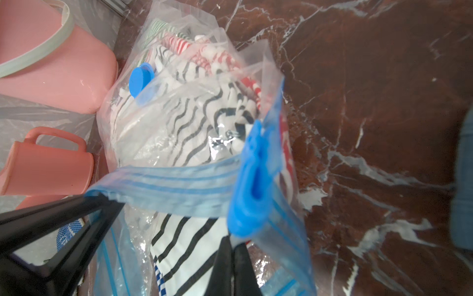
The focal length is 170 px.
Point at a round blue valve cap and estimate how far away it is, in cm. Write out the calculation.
Location: (142, 75)
Opposite edges: (129, 89), (150, 65)
Size in pixels = sqrt((150 - 129)^2 + (89 - 65)^2) = 32 px
True size: about 4.3 cm
Depth = focal length * true size / size in pixels = 170 * 4.3 / 32 = 22.8 cm
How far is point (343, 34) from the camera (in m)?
0.134
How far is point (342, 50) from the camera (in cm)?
13.3
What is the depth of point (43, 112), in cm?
42.4
